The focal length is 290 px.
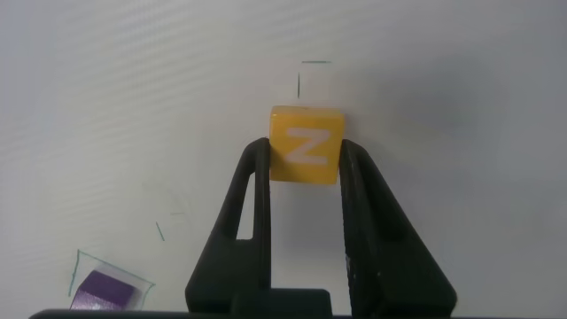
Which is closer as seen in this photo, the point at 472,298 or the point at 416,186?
the point at 416,186

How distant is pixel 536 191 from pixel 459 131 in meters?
0.059

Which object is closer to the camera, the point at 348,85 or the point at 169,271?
the point at 348,85

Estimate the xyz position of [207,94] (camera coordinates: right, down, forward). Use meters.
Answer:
(-0.035, -0.033, 0.138)

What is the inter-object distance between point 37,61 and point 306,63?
0.415 ft

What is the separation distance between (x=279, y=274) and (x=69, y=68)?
6.31 inches

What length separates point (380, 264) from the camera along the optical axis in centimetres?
7.4

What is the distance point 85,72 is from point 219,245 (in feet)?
0.375

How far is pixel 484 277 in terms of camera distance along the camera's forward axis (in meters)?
0.179

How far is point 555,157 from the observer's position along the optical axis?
0.472ft

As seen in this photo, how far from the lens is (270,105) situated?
13.9 cm

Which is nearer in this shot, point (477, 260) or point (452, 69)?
point (452, 69)

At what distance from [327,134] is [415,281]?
0.221 ft

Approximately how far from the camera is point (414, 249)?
0.256 feet

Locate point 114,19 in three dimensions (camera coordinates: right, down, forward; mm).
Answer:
(-73, -63, 125)

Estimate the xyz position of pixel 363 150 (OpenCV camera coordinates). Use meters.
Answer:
(0.034, -0.005, 0.118)

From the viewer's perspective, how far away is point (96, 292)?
0.589 ft

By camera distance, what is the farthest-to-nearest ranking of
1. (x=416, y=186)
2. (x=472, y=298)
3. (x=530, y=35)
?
1. (x=472, y=298)
2. (x=416, y=186)
3. (x=530, y=35)

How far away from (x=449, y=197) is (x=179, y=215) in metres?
0.152

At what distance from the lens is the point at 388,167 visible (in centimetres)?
15.0

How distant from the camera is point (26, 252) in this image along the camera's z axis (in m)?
0.185

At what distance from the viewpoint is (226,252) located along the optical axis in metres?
0.079

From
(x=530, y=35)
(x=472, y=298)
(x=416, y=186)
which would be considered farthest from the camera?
(x=472, y=298)
